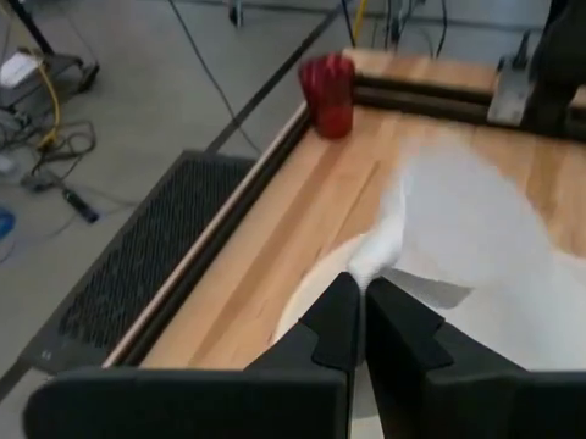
- How far does the camera sit from pixel column 148, row 28, in metres? No need to be exact.
- Along the camera's viewing axis, pixel column 148, row 28 is 3.0 metres out.
- How far does the camera sit from pixel column 271, row 270, in metres? No need to be exact.
- Along the camera's viewing axis, pixel column 271, row 270 is 0.5 metres out.
- How far does the camera sit from pixel column 449, row 29, in metres? No need to be exact.
- Along the camera's viewing axis, pixel column 449, row 29 is 2.3 metres out.
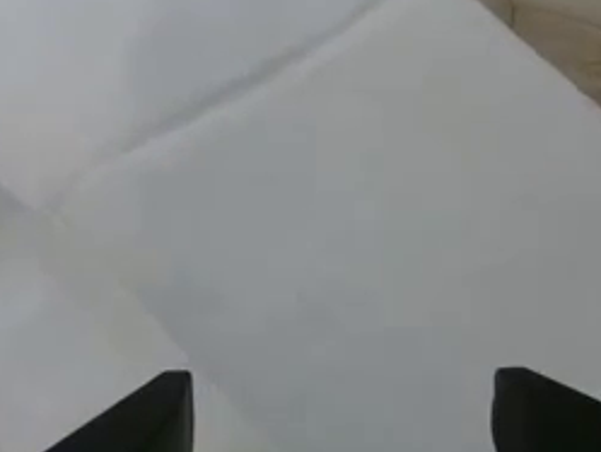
- How far does the camera sit from pixel column 360, row 349, in metres? No need to be exact.
- Along the camera's viewing axis, pixel column 360, row 349 is 0.2 metres out.
- How far does the camera sit from pixel column 413, row 361, in metres? No need to be exact.
- Along the camera's viewing axis, pixel column 413, row 361 is 0.2 metres out.
- How far does the camera sit from pixel column 447, row 25, in metres? No need to be exact.
- Along the camera's viewing axis, pixel column 447, row 25 is 0.2 metres out.
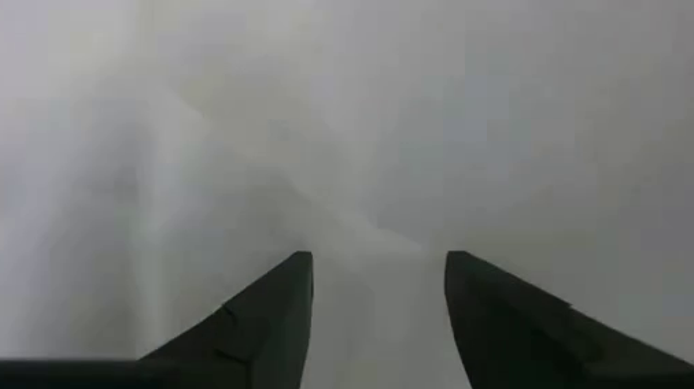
- How far does the camera sit from pixel column 457, row 267, in metres? No need to be exact.
- Along the camera's viewing axis, pixel column 457, row 267 is 0.1 metres out.
